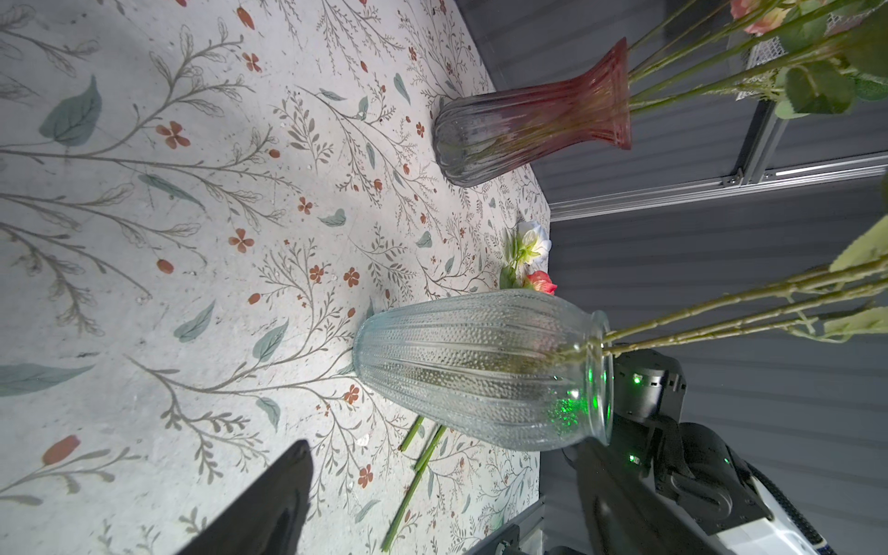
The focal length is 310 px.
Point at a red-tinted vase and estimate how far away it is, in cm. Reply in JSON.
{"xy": [497, 130], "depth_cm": 35.8}
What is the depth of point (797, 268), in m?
0.65
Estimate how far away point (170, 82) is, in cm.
17.4
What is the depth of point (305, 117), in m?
0.24
